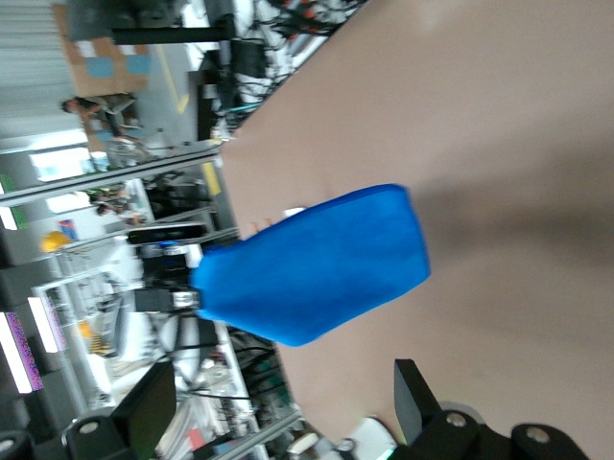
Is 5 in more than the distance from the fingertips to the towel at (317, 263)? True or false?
False.

